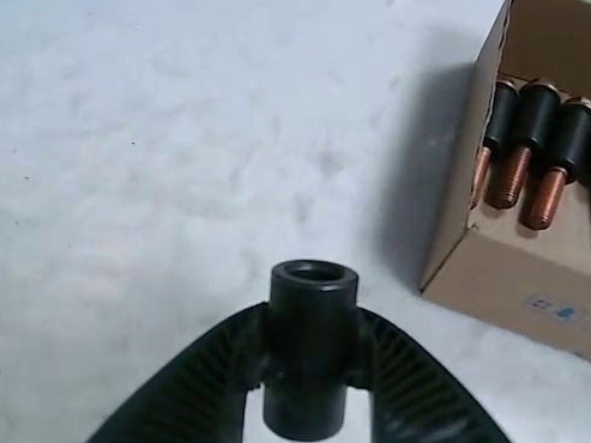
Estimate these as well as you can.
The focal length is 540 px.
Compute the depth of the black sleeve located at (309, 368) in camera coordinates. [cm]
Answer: About 12 centimetres
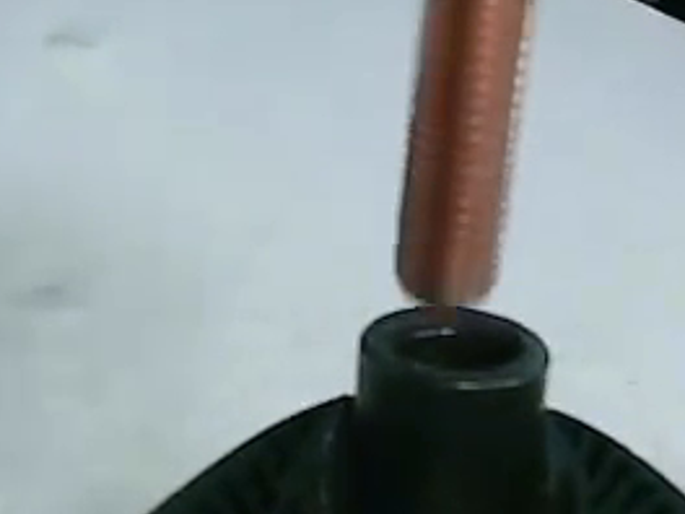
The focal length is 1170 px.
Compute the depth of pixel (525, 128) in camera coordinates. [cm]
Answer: About 40 centimetres
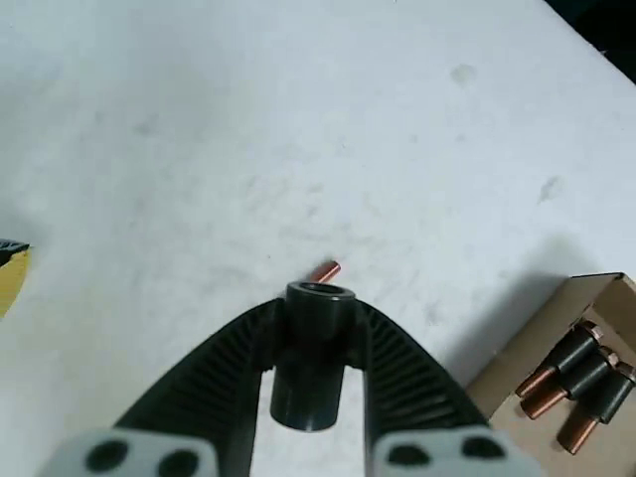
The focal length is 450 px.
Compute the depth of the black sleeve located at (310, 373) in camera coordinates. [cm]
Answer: About 12 centimetres
